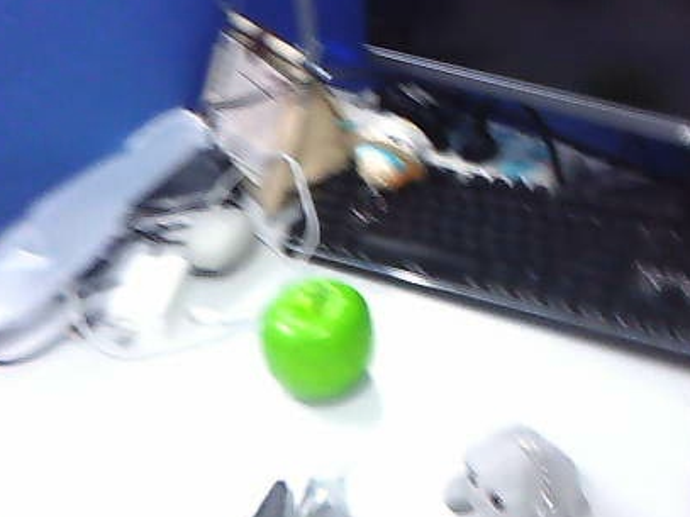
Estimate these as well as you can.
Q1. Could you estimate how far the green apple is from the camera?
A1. 50.3 cm, roughly.

